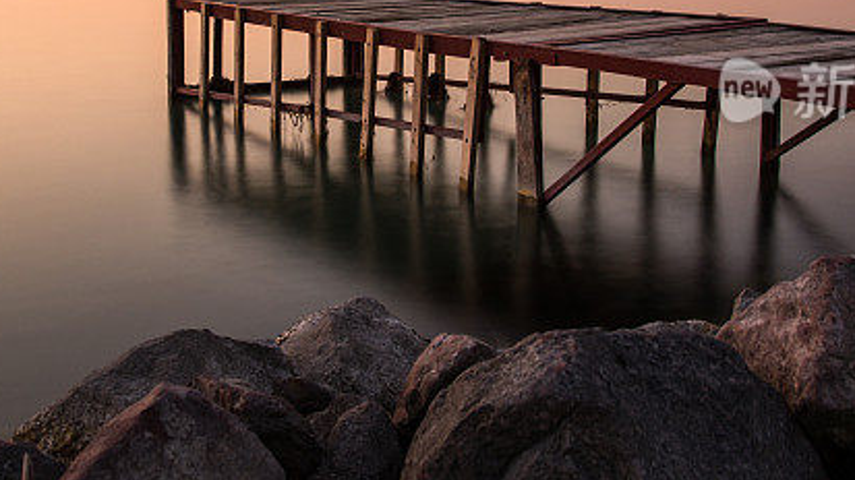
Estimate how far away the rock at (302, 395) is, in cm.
565.6
